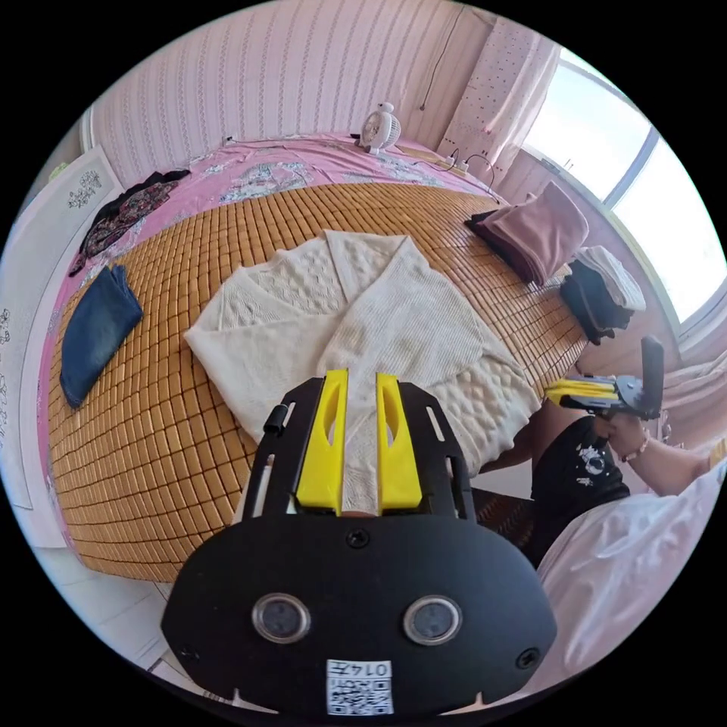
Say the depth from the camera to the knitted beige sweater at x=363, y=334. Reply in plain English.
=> The estimated depth of the knitted beige sweater at x=363, y=334 from the camera is 0.310 meters.
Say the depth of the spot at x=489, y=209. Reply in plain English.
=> The estimated depth of the spot at x=489, y=209 from the camera is 0.674 meters.
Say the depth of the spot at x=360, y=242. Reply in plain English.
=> The estimated depth of the spot at x=360, y=242 from the camera is 0.403 meters.
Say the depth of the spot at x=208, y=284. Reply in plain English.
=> The estimated depth of the spot at x=208, y=284 from the camera is 0.310 meters.
